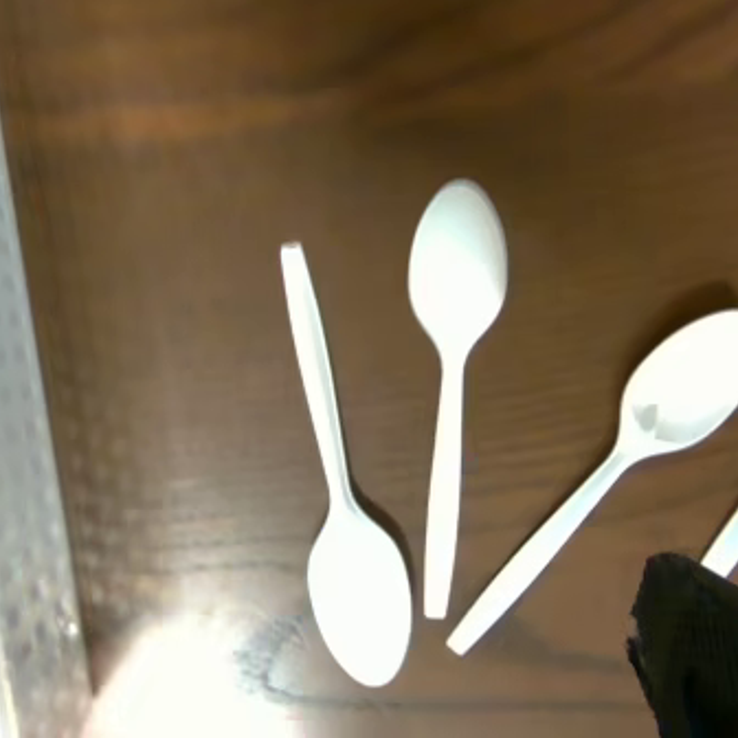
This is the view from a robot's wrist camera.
the white spoon at (359,585) less than 28 cm from the end effector fingertips
Yes.
